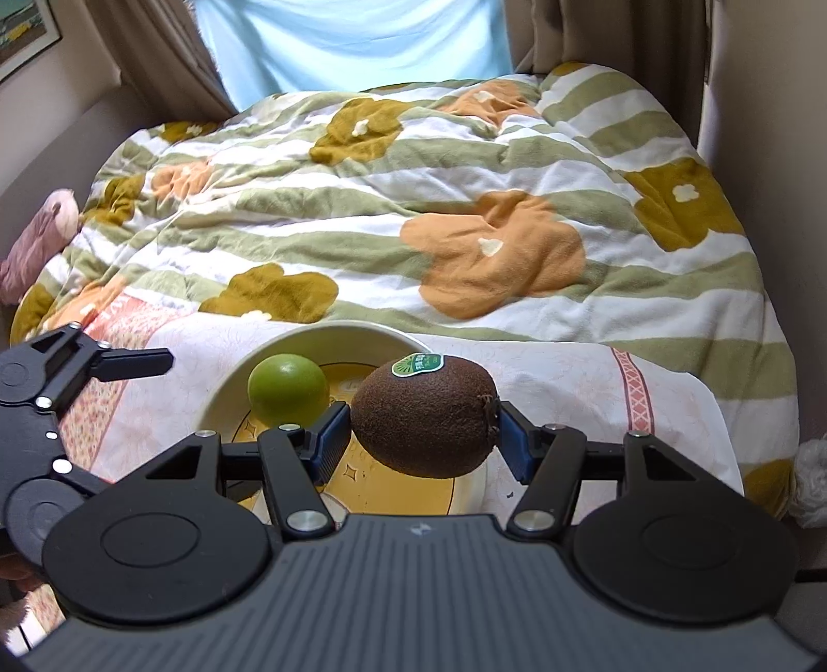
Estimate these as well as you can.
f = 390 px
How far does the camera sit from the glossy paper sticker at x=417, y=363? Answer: Depth: 0.134 metres.
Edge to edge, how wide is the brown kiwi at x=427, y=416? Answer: About 0.050 metres, judging by the image.
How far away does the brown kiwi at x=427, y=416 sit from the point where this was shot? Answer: Maybe 0.120 metres.
